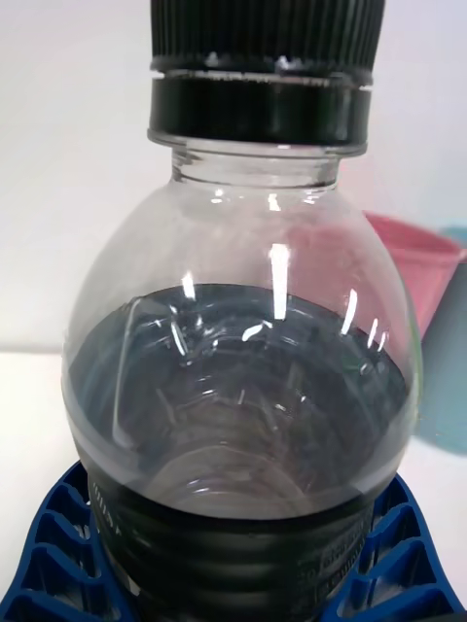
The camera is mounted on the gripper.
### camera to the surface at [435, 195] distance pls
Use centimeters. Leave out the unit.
44.2

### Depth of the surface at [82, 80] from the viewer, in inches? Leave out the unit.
13.5

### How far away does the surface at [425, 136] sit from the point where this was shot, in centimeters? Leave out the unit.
40.9

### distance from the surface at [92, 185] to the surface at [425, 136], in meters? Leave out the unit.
0.357

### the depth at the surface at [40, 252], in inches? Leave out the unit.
16.3

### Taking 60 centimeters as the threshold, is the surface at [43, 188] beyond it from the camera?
No

